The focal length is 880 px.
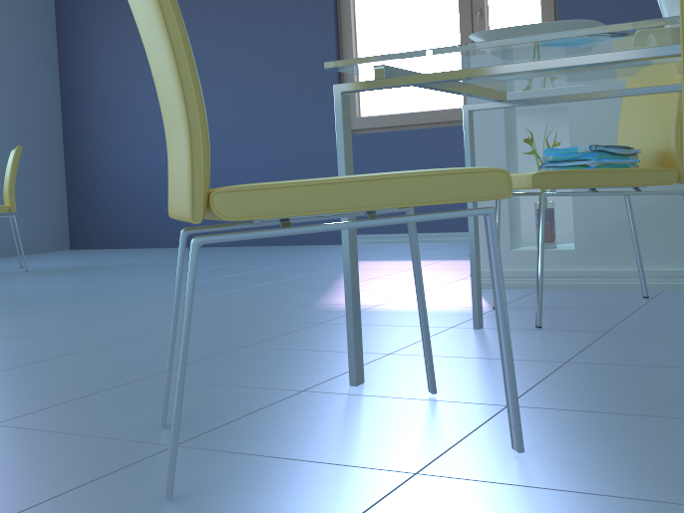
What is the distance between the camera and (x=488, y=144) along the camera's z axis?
295 centimetres

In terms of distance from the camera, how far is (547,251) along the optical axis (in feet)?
9.45

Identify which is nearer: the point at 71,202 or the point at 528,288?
the point at 528,288

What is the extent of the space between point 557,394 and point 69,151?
19.9 ft

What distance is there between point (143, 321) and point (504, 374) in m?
1.70

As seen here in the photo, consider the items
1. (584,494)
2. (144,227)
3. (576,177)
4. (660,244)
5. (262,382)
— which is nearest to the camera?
(584,494)

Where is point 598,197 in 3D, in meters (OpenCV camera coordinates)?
(0.82, -0.19, 2.78)

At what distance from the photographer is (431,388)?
1515 mm

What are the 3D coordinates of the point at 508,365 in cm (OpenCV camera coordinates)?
(22, 14, 115)

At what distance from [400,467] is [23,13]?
634 cm

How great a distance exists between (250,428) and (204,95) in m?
5.12

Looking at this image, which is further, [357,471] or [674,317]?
[674,317]

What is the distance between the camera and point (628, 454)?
45.1 inches

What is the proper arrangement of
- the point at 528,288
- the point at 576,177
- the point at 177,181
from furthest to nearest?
1. the point at 528,288
2. the point at 576,177
3. the point at 177,181

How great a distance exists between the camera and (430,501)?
1023 millimetres

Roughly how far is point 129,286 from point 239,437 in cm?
255

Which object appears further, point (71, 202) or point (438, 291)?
point (71, 202)

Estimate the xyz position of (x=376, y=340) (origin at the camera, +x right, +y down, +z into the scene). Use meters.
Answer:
(0.08, 0.20, 2.11)

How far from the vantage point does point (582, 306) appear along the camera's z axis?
2.47 meters

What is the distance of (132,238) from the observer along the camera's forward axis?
21.9 feet

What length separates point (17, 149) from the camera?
4913 mm

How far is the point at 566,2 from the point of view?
493 cm

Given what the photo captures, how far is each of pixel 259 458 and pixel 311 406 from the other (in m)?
0.28
